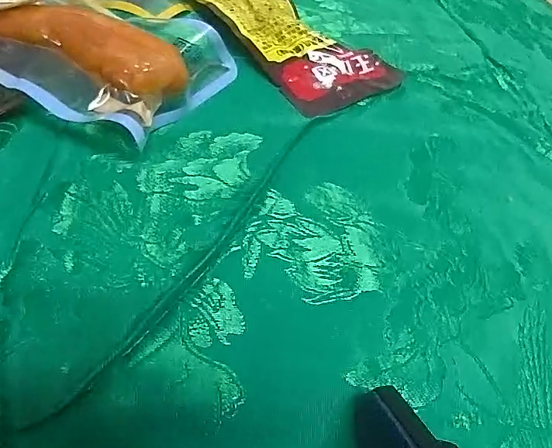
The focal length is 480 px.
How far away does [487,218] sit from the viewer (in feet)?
0.581

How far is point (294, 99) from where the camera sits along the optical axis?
20.1cm

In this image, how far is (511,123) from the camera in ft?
0.763

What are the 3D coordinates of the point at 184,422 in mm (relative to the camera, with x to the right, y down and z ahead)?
(-21, 48, 107)

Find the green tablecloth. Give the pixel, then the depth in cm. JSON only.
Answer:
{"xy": [167, 225], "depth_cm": 14.6}

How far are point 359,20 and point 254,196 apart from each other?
0.181m

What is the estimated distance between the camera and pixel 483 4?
0.380m

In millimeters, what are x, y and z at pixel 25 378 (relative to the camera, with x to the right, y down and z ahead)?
(-63, 40, 105)

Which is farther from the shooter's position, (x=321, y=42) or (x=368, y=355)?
(x=321, y=42)

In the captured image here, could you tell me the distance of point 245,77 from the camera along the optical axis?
0.690 ft

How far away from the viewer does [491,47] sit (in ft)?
1.000

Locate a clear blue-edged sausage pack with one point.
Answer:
[105, 53]

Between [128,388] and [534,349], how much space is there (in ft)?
0.425

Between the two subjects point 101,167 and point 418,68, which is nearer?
point 101,167

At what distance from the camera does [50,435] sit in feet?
0.318

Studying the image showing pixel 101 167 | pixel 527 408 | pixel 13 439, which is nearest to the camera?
pixel 13 439

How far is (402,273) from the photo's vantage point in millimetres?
151

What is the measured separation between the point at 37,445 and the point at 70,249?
0.060 metres

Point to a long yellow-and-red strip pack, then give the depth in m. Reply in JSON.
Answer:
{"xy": [284, 29], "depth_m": 0.224}
